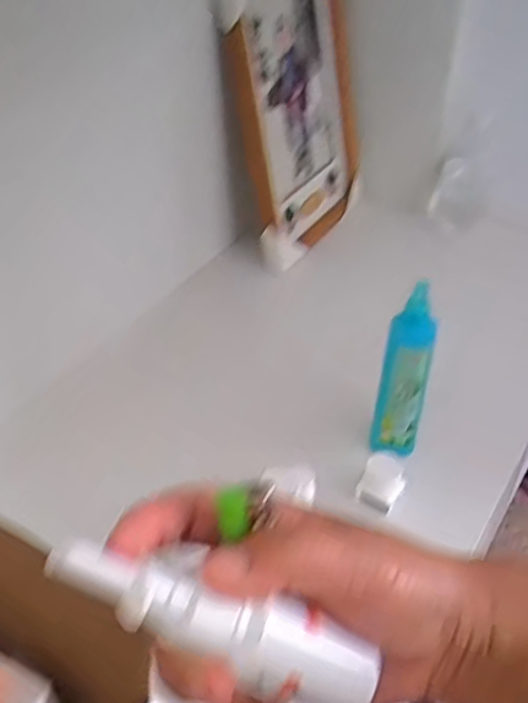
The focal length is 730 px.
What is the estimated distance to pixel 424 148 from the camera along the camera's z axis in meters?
1.08

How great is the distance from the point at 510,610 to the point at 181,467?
78.2 centimetres

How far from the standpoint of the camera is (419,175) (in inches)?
44.94

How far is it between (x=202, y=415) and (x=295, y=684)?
2.637ft

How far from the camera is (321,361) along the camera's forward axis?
1.04m

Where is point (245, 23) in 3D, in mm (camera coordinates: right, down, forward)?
(-21, -380, 840)

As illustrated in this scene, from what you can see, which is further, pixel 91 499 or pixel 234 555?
pixel 91 499

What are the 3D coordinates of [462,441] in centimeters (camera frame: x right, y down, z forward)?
(40.6, 18.4, 151.0)

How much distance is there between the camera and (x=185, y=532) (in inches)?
9.94

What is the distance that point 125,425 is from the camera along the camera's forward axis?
3.318 feet

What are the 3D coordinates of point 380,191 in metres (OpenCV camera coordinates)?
(0.184, -0.254, 1.158)

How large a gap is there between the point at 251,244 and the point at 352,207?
0.22 m

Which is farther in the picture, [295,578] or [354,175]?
[354,175]

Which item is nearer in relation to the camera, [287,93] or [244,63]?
[244,63]

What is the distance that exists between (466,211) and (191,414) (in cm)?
55.3

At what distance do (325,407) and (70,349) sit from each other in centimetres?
36.4

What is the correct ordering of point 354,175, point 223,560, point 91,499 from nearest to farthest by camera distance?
point 223,560 → point 91,499 → point 354,175

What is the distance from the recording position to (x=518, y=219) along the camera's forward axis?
1195 millimetres

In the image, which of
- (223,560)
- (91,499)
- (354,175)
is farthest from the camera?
(354,175)

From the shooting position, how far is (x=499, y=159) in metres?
1.05

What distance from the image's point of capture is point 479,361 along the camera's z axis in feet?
4.53

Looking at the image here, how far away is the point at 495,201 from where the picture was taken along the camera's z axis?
1.15m

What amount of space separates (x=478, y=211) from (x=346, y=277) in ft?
0.90
